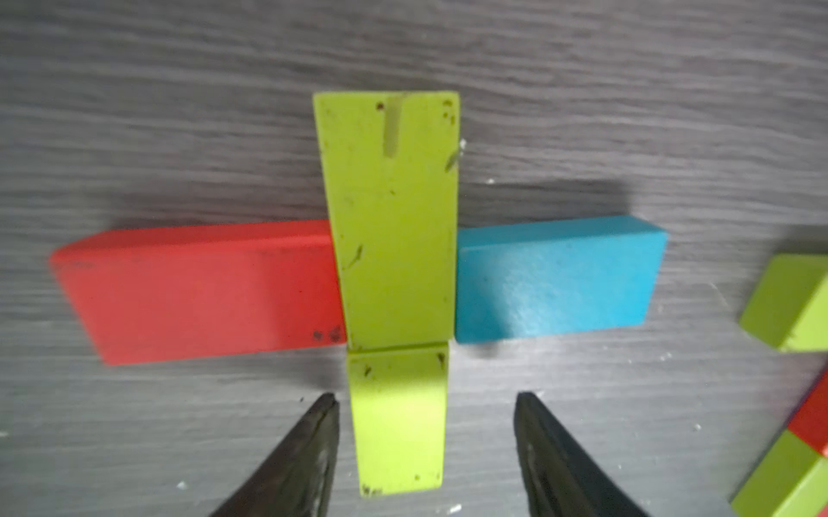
The lateral shift required before the jaws line up with the red block at pixel x=202, y=291 is 5 cm left.
The sideways correction needed to align the end effector with the blue block at pixel x=556, y=278 is 4 cm right.
From the end effector fingertips to the lime block at pixel x=389, y=215 it is 6 cm.
To bring the jaws onto the red block at pixel x=202, y=291 vertically in the wrist view, the gripper should travel 5 cm up.
